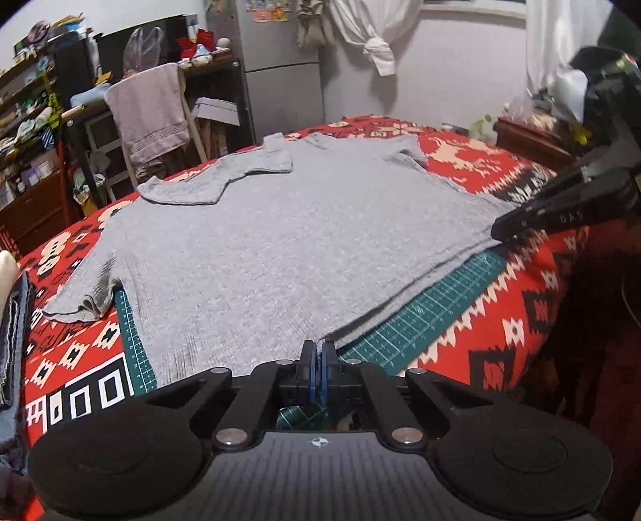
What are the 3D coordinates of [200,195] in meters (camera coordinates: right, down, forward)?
(-0.160, -0.110, 0.360)

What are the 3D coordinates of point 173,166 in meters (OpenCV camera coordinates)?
(-0.835, -0.636, 1.449)

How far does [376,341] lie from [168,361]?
14.0 centimetres

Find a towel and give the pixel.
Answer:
(148, 112)

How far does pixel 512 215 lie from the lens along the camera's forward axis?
0.722 feet

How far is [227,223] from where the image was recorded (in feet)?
1.00

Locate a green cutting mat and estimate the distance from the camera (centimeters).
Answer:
(433, 317), 19.4 centimeters

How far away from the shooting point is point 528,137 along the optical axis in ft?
2.10

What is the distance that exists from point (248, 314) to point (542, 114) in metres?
1.03

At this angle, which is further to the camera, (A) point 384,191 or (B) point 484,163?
(B) point 484,163

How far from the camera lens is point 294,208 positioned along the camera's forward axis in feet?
1.03

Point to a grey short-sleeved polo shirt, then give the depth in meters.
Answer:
[281,241], 0.271 meters

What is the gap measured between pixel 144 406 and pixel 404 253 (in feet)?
0.72

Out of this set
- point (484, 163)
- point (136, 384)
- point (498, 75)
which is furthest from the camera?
point (498, 75)

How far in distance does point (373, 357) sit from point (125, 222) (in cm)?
36.3

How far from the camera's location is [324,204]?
1.038 ft

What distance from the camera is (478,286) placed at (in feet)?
0.69

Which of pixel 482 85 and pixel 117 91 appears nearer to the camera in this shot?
pixel 117 91

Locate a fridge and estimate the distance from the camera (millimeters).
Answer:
(281, 80), 1431 millimeters

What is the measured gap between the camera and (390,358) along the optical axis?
175 mm

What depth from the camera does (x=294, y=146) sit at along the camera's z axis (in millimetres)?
481
